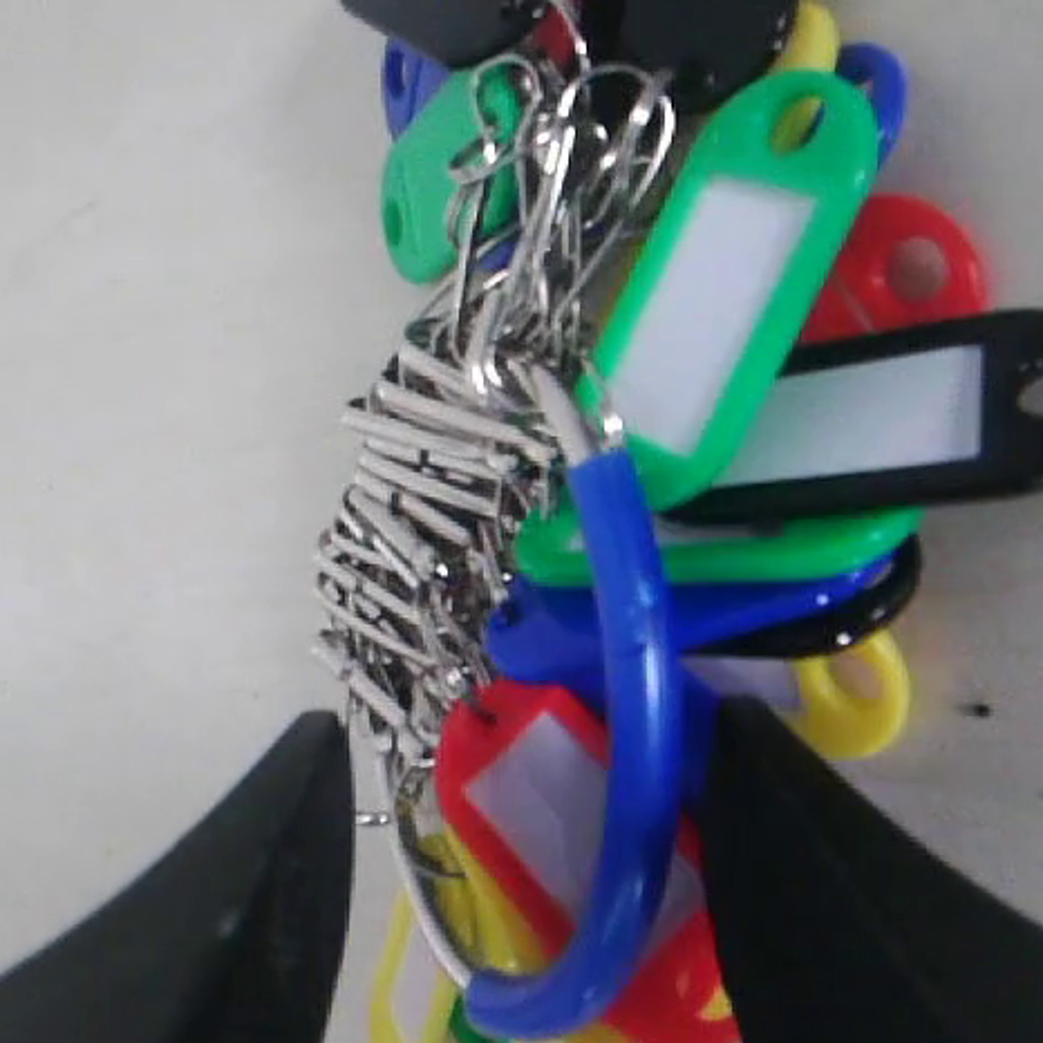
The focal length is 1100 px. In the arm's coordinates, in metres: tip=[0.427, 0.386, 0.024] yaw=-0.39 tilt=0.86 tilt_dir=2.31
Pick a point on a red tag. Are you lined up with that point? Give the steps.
Red tag: at (556, 820)
Going straight down, the gripper lands at: (539, 781)
Error right in the image: about 0.002 m
Error up in the image: about -0.004 m
Image right, in the arm's axes = (cos(yaw), sin(yaw)) = (cos(-0.39), sin(-0.39)) = (0.925, -0.380)
Image up, in the arm's axes = (-sin(yaw), cos(yaw)) = (0.380, 0.925)
Move = error right * image right + error up * image up = 0.002 * (0.925, -0.380) + (-0.004) * (0.380, 0.925) = (0.000, -0.004) m
Goal = tip + move = (0.427, 0.386) + (0.000, -0.004) = (0.427, 0.382) m
Length of the move = sqrt(0.000^2 + (-0.004)^2) = 0.004 m
Lined up (within 0.02 m)? 0.004 < 0.02, so yes
